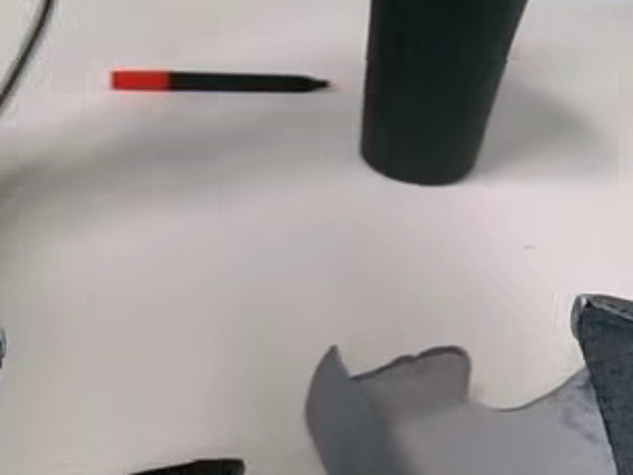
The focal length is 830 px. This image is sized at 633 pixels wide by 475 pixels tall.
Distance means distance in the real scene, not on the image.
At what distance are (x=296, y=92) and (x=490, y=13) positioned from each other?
0.149 meters

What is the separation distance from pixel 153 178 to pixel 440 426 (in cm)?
19.1

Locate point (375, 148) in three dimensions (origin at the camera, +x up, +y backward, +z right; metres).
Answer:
(0.043, -0.421, 0.029)

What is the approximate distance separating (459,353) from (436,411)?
2.3 cm

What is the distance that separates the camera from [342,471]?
0.238m

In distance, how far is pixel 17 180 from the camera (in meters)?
0.374

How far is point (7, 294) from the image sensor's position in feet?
1.000

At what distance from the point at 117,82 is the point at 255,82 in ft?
0.267

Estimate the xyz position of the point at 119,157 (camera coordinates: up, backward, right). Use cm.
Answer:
(4.0, -40.7, -9.8)

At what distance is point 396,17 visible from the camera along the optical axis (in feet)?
1.246

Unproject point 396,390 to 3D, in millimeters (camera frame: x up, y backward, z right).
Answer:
(-49, -264, 25)

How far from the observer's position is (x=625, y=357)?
0.310ft

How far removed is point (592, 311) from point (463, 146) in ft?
1.069

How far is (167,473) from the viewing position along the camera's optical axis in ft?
0.732

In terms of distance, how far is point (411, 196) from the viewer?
1.346 feet

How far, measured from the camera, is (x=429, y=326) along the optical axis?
322 mm

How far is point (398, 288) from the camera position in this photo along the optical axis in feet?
1.120
